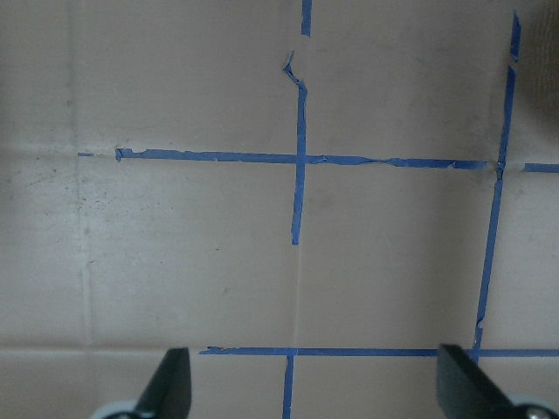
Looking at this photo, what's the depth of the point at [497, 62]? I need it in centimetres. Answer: 45.6cm
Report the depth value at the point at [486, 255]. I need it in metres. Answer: 0.497m
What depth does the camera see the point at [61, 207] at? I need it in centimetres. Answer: 46.2cm
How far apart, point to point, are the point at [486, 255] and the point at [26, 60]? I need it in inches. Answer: 22.4in
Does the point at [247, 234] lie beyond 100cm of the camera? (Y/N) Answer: N
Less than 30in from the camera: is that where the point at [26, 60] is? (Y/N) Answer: Y
